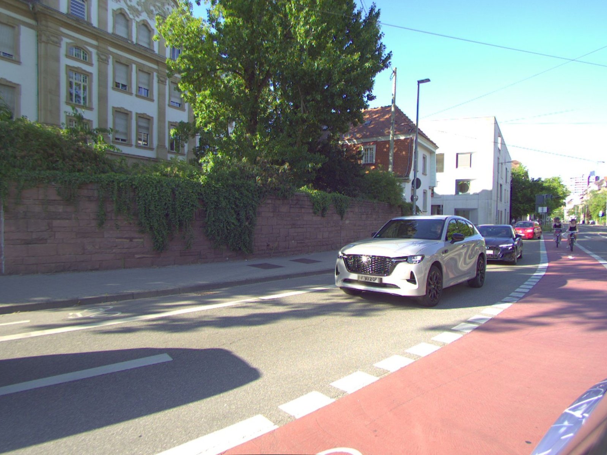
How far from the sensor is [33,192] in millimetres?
8730

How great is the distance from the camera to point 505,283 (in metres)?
9.46

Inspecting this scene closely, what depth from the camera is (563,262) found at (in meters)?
14.3

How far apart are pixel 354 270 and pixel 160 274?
4.99 metres

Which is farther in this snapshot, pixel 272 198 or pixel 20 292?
pixel 272 198

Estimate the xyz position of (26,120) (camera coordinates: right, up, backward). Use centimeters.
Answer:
(-744, 278, -954)

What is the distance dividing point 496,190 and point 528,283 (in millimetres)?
43661

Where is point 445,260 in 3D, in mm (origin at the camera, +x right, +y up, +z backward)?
(2661, -597, -7349)

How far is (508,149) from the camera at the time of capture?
62.2 m

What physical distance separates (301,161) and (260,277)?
354 inches

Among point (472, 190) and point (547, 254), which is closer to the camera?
point (547, 254)

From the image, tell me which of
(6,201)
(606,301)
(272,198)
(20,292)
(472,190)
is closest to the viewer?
(20,292)

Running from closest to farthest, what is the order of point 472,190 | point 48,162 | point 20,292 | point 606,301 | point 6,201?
point 20,292 < point 606,301 < point 6,201 < point 48,162 < point 472,190

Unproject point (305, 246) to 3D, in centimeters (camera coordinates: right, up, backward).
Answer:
(6, -74, -1548)

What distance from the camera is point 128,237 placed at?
398 inches

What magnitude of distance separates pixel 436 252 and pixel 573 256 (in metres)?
12.3

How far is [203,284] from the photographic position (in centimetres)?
860

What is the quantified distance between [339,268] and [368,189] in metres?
16.9

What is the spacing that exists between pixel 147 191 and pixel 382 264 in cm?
673

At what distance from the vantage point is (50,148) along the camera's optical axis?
9.53 meters

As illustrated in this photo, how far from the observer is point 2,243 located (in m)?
8.40

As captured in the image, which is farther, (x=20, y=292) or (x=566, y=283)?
(x=566, y=283)

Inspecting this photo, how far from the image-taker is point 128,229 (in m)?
10.1
